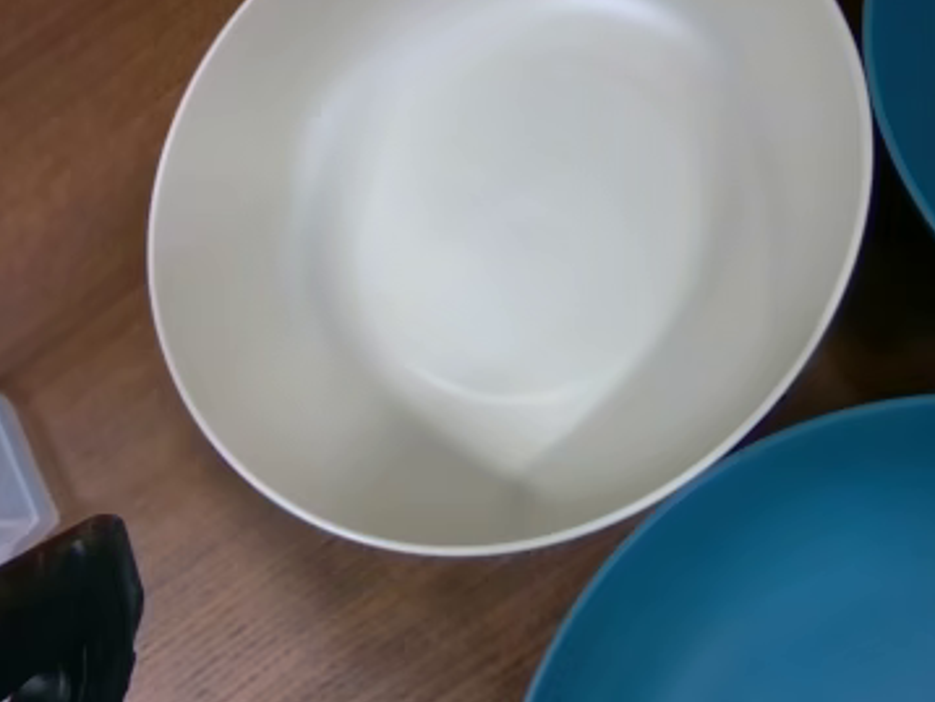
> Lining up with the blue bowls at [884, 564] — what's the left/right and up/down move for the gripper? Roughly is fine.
Move 77 millimetres right and 84 millimetres down.
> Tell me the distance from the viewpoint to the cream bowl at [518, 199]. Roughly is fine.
273 millimetres.
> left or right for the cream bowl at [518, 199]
Left for the cream bowl at [518, 199].
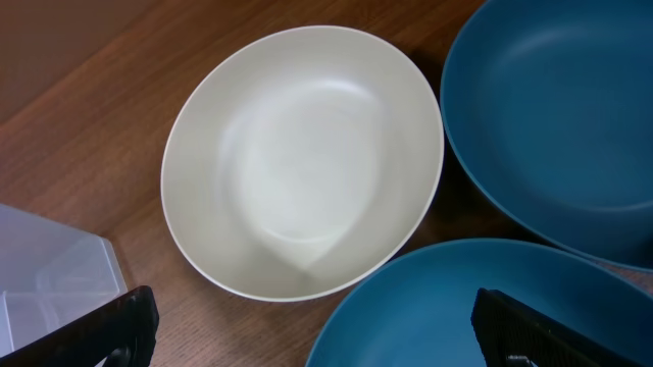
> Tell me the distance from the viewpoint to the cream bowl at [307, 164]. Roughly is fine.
272 millimetres.
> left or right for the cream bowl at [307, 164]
Left for the cream bowl at [307, 164].
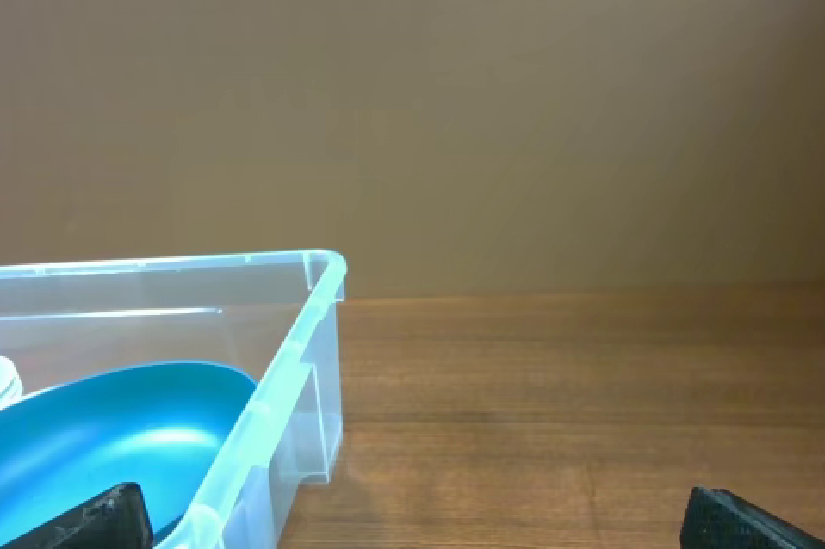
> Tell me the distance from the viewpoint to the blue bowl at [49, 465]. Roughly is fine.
352 millimetres.
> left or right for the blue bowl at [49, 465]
Left for the blue bowl at [49, 465].
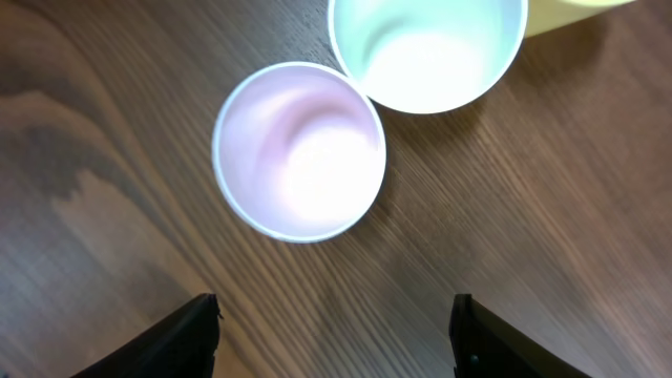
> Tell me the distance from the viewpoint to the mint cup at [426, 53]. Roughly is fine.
213 millimetres.
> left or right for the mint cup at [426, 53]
Right for the mint cup at [426, 53].
